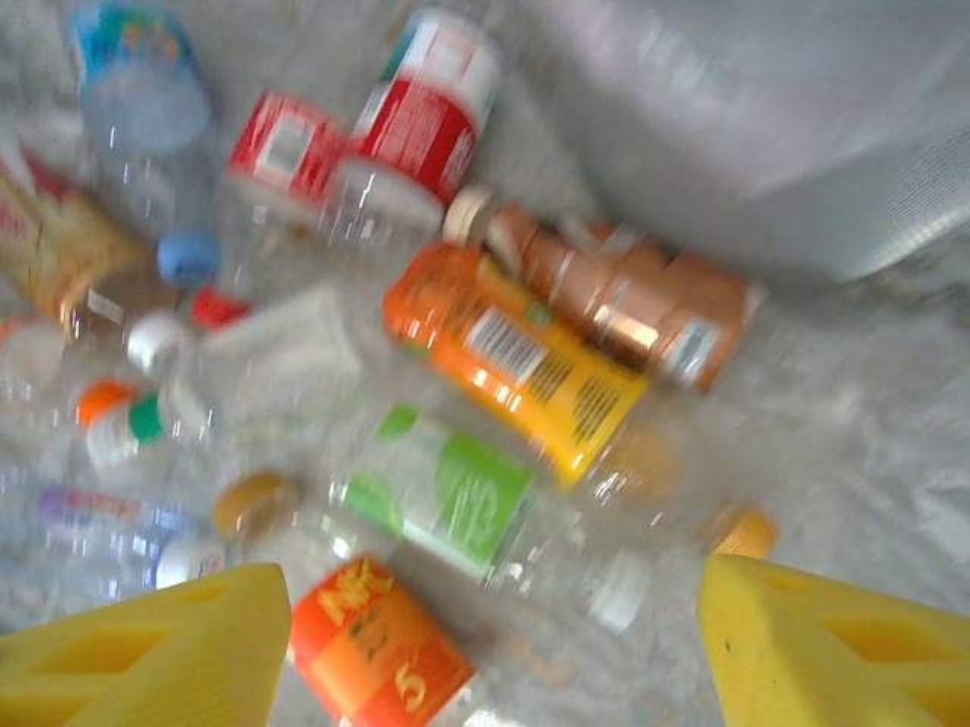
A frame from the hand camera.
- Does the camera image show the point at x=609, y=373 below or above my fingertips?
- above
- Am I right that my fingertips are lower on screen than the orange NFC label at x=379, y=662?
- no
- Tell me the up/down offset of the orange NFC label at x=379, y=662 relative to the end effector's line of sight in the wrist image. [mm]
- 147 millimetres down
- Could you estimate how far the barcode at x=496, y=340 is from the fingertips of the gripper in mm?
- 178 millimetres
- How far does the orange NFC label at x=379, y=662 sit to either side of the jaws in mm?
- 46 millimetres left
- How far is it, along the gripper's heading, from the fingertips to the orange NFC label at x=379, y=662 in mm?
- 101 millimetres
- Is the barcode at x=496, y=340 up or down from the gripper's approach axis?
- down
